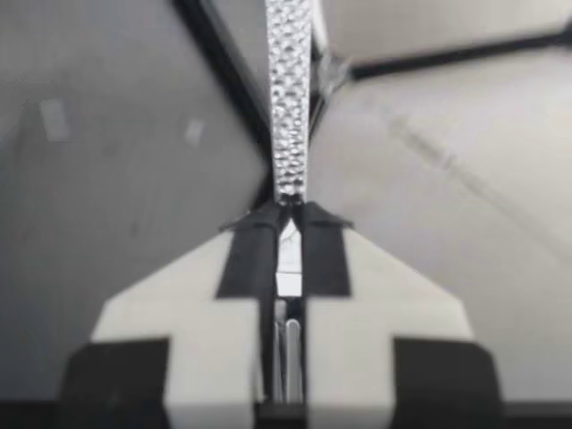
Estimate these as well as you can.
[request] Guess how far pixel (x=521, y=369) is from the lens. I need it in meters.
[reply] 0.476 m
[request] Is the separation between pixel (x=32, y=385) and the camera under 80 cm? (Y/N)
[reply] Y
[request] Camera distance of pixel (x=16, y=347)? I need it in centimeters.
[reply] 39.1 cm
